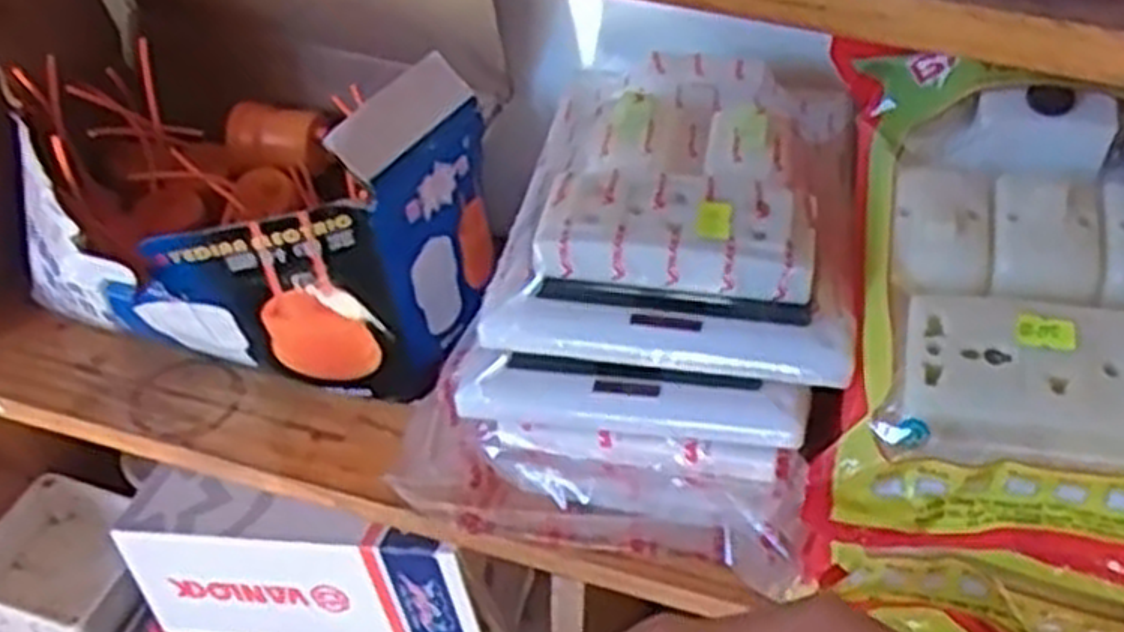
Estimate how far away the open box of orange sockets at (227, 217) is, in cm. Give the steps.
Opposite edges: (23, 226), (491, 226)
Physical span ≈ 23.4 cm
Apparent span = 491 − 23 = 468 px
Focal length ≈ 1130 px
Depth = focal length × physical span ÷ apparent span = 1130 × 23.4 ÷ 468 = 56.5 cm
